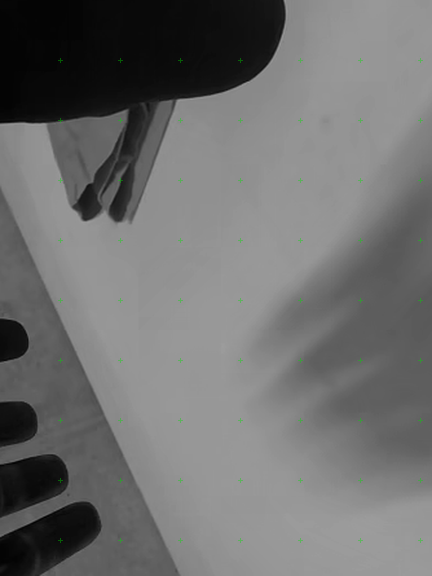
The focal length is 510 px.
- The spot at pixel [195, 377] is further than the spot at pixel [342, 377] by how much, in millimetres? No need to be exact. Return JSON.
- {"value_mm": 145}
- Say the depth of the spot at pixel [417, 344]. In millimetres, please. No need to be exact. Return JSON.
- {"value_mm": 252}
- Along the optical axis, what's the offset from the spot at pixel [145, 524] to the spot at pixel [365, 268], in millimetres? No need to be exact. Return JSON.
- {"value_mm": -383}
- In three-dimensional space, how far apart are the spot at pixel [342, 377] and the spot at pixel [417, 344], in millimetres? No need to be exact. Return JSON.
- {"value_mm": 58}
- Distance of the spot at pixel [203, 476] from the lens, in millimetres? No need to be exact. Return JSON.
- {"value_mm": 484}
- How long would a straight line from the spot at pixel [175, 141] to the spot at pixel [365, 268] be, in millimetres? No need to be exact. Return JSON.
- {"value_mm": 185}
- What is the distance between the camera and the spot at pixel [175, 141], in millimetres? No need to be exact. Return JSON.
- {"value_mm": 382}
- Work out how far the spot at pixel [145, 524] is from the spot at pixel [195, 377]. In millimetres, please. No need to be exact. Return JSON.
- {"value_mm": 325}
